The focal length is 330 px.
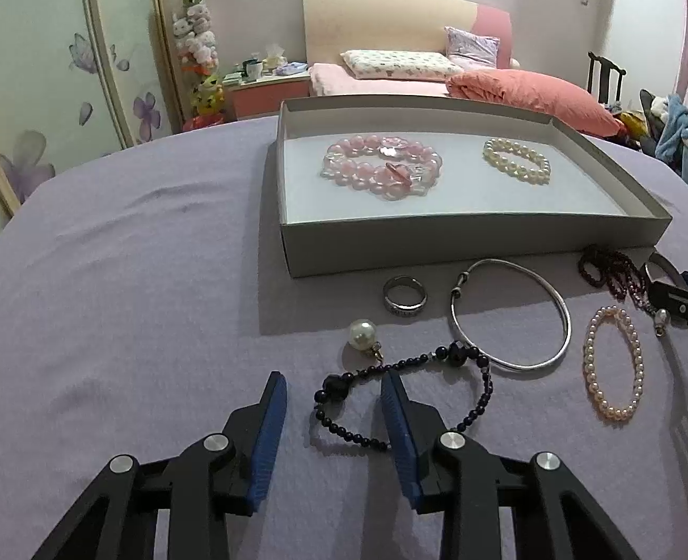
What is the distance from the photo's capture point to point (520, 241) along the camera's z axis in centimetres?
16.2

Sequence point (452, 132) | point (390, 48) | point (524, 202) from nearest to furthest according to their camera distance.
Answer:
point (524, 202), point (452, 132), point (390, 48)

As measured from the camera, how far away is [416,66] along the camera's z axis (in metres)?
1.455

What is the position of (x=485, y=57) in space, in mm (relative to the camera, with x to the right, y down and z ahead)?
(948, -1495, 1642)

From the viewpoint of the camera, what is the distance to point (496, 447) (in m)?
0.103

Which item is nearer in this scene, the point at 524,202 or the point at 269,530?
the point at 269,530

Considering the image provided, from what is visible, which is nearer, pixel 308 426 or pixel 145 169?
pixel 308 426

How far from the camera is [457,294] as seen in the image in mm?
152

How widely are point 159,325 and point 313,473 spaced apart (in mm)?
102

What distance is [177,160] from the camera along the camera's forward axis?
26.6 centimetres

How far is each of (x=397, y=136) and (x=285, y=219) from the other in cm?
18.8

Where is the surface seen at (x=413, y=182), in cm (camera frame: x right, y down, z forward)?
(4.8, -6.7, 21.3)

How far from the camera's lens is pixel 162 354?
13.1 cm

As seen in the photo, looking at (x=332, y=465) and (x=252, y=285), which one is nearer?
(x=332, y=465)

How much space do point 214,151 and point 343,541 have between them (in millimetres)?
306

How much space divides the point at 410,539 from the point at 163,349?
0.131 metres

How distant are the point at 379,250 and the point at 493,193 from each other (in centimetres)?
12.6

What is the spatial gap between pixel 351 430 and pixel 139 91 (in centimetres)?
177.4

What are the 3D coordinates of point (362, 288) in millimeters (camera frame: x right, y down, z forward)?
(9, 4, 157)

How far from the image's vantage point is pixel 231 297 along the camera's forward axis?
0.154 metres

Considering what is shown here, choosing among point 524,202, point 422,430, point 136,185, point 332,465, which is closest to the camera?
point 422,430

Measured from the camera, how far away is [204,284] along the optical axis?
0.160 metres

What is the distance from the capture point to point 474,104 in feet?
0.961
